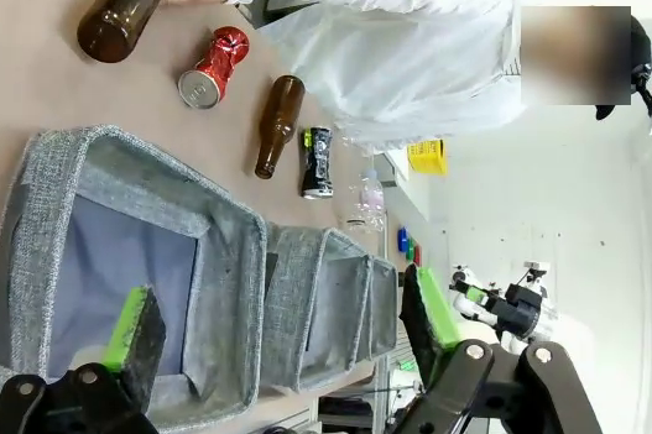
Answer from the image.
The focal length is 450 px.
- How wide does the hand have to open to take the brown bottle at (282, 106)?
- 0.055 metres
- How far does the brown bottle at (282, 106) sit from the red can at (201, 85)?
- 0.203 metres
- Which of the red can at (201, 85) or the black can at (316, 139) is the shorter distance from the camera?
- The red can
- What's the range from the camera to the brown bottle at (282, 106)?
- 0.672 metres
